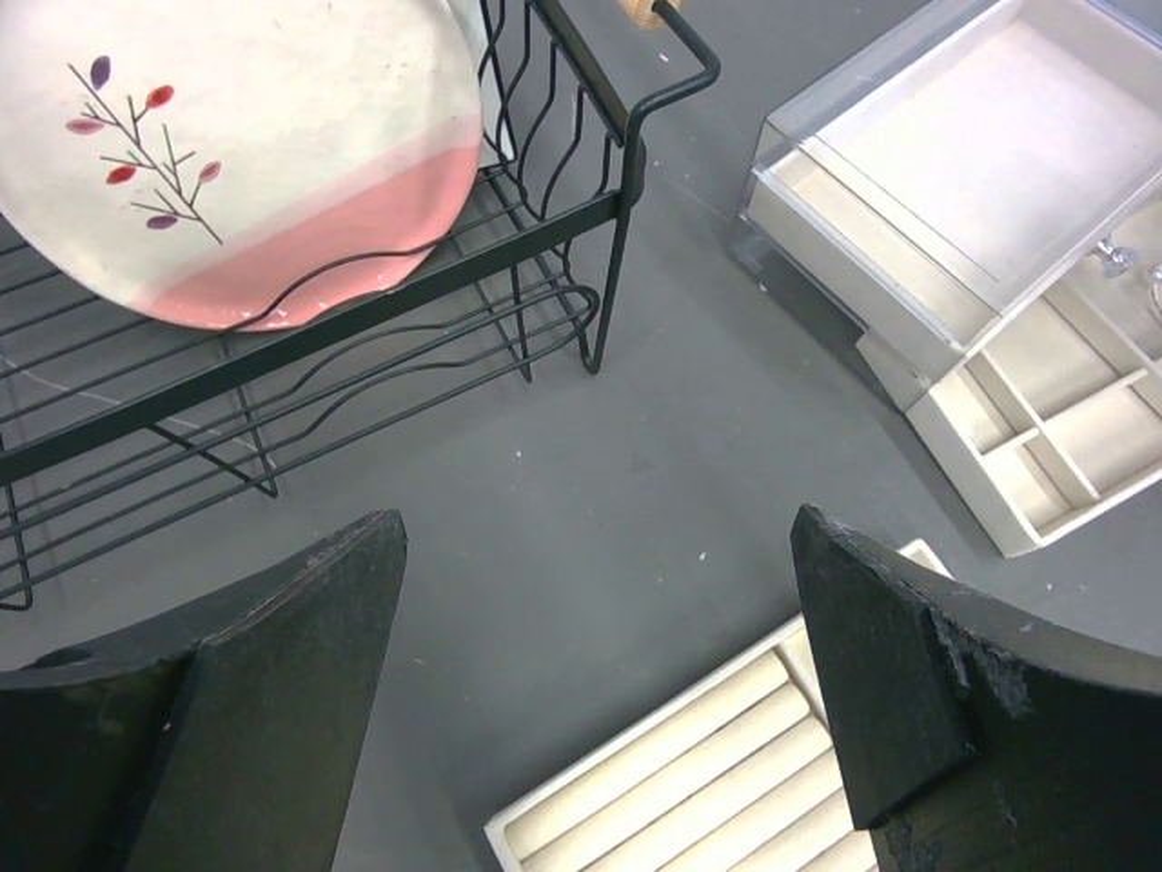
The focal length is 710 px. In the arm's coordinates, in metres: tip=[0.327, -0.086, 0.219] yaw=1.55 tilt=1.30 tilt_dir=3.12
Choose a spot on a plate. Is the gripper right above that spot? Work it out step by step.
Plate: at (204, 149)
Going straight down, the gripper lands at: (607, 654)
Gap right in the image ≈ -0.174 m
Gap up in the image ≈ 0.199 m
Image right, in the arm's axes = (cos(yaw), sin(yaw)) = (cos(1.55), sin(1.55)) = (0.021, 1.000)
Image up, in the arm's axes = (-sin(yaw), cos(yaw)) = (-1.000, 0.021)
Move = gap right × image right + gap up × image up = -0.174 × (0.021, 1.000) + 0.199 × (-1.000, 0.021) = (-0.203, -0.170) m
Goal = tip + move = (0.327, -0.086) + (-0.203, -0.170) = (0.124, -0.256) m
Length of the move = √((-0.203)² + (-0.170)²) = 0.265 m
Lined up (within 0.02 m)? 0.265 ≥ 0.02, so no
